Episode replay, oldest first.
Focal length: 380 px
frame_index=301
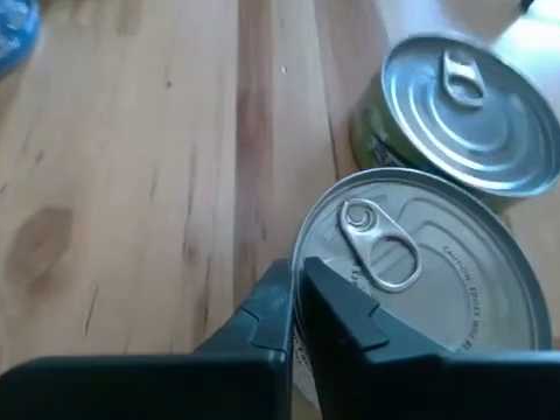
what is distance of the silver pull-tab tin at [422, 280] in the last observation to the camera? 0.123 m
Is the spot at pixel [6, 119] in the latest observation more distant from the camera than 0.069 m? Yep
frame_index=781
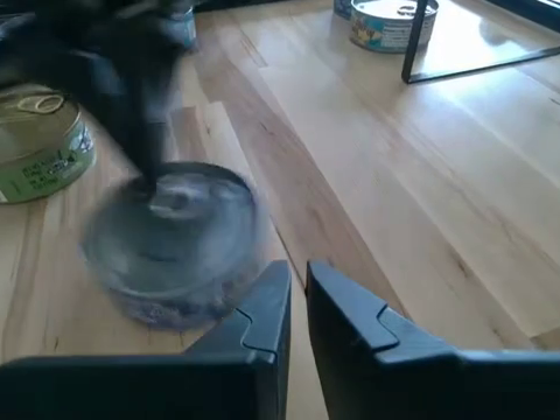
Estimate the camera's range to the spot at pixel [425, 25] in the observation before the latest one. 0.214 m
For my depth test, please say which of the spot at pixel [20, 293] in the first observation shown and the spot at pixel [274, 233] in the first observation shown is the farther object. The spot at pixel [274, 233] in the first observation shown
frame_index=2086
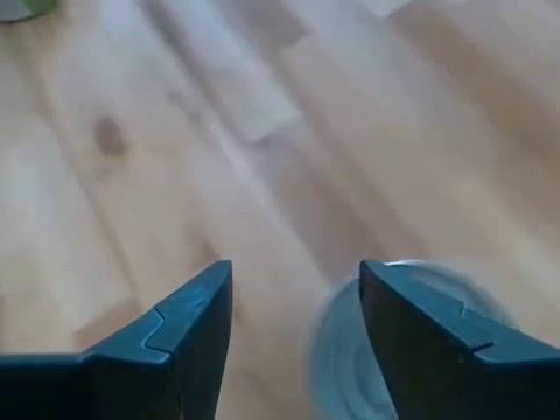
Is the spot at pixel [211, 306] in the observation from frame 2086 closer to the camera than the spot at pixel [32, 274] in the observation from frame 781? Yep
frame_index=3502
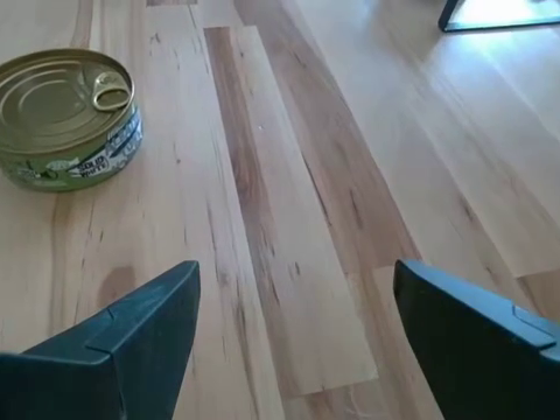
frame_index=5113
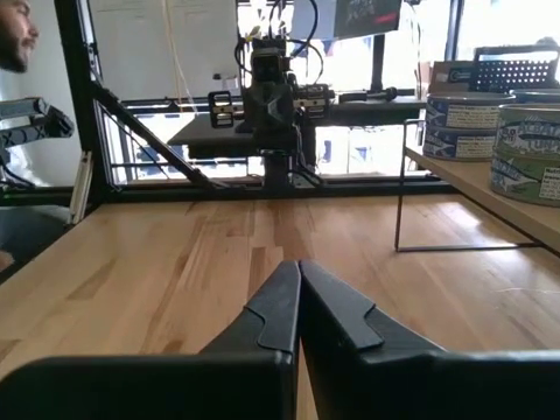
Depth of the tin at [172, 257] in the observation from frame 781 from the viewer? 0.169 m
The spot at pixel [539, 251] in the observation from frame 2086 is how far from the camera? 0.197 m
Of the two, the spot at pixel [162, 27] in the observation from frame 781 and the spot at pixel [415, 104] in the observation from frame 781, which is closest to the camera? The spot at pixel [162, 27] in the observation from frame 781
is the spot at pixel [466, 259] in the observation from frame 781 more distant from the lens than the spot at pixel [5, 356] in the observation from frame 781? Yep
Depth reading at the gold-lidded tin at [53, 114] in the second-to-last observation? 0.193 m
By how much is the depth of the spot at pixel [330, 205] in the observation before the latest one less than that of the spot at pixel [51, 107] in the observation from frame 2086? 0.037 m
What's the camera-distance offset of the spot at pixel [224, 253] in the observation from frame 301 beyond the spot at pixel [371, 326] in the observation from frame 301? 0.063 m
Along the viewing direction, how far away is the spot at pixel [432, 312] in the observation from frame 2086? 0.073 m
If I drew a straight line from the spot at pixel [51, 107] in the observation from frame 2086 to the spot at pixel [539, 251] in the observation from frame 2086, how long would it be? 0.306 m
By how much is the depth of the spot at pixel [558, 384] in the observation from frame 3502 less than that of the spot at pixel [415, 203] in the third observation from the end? 0.155 m
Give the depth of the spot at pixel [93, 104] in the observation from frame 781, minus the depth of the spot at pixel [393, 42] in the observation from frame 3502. -0.146 m
